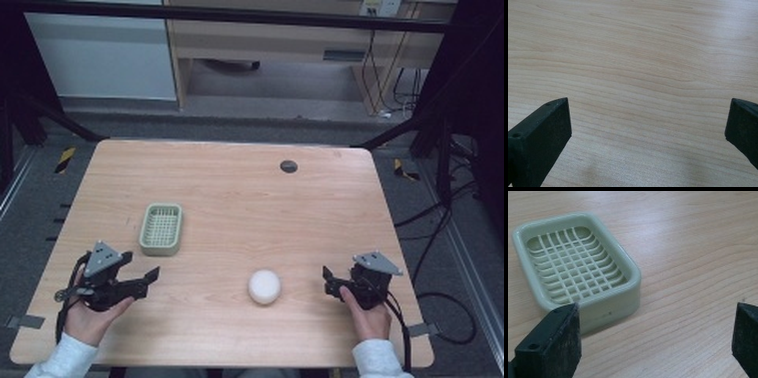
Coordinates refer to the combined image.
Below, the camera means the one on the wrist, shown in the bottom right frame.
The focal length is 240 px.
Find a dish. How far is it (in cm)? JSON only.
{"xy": [578, 265], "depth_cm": 22.4}
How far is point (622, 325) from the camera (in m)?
0.20
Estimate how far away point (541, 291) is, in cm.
17.6
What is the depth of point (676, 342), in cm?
19.4
